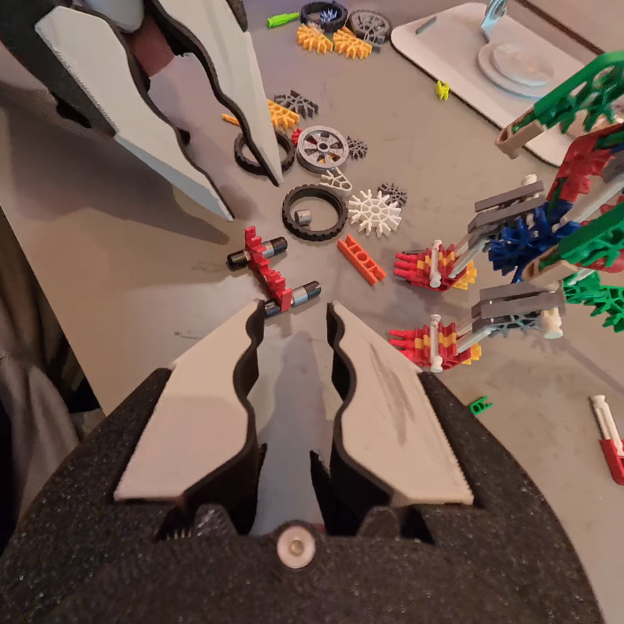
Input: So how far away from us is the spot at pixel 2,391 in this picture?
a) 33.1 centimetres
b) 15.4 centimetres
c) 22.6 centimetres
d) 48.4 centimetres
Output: c
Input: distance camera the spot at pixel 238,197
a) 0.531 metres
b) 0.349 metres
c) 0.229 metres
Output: c
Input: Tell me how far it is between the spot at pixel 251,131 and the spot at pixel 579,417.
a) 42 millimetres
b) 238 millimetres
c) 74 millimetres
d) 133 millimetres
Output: b
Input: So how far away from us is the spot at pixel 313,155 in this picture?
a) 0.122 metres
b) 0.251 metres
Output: b
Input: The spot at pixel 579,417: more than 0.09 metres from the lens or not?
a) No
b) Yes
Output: b
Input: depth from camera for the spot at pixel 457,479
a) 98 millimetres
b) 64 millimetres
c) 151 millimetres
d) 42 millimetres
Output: b
